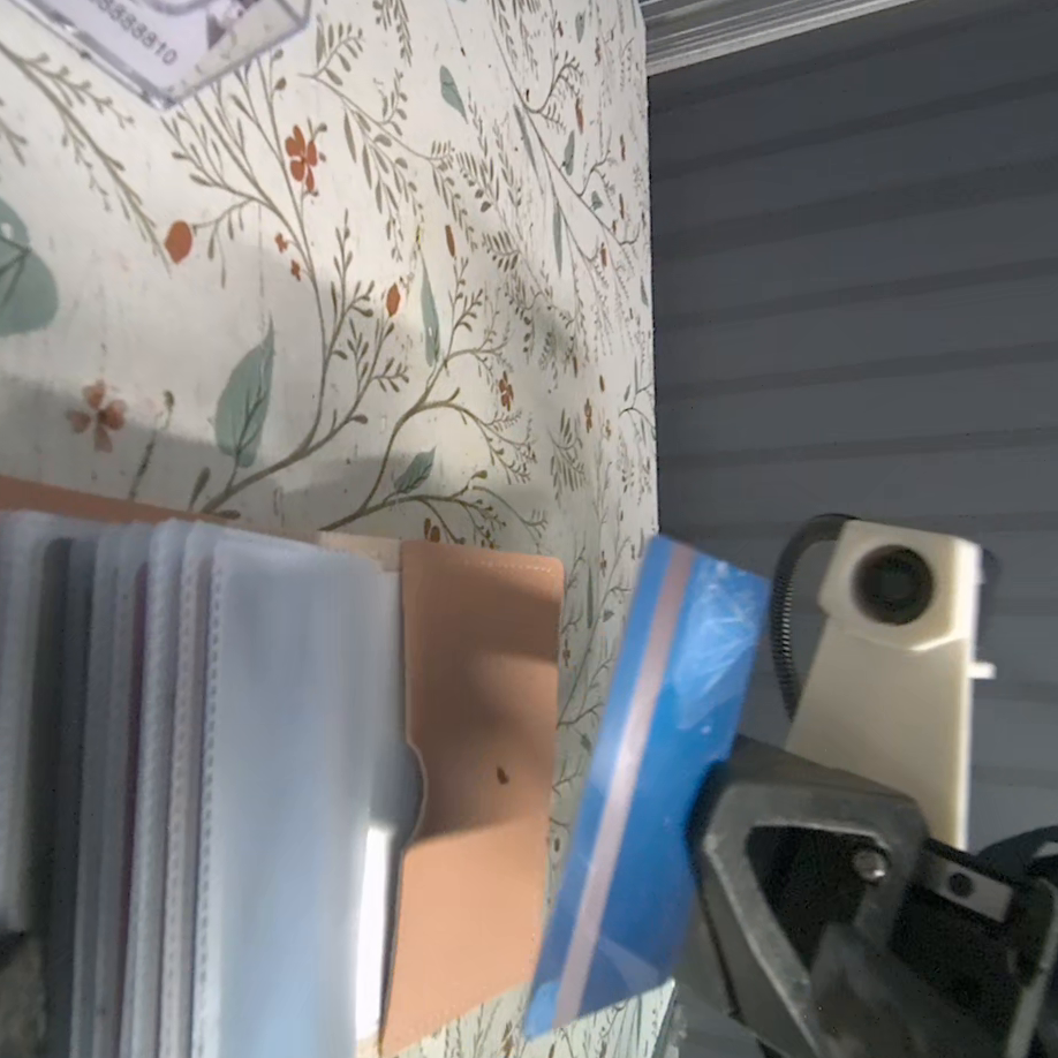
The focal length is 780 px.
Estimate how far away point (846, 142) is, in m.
0.61
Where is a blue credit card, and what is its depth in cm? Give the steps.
Pixel: (619, 921)
Endpoints: (596, 1009), (713, 559)
Size in pixels = sqrt((713 - 596)**2 + (1009 - 559)**2) = 465 px
Actual size ~ 8.9 cm
Distance = focal length * actual size / size in pixels = 780 * 8.9 / 465 = 14.9 cm
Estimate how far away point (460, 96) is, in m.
0.27
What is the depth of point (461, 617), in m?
0.18
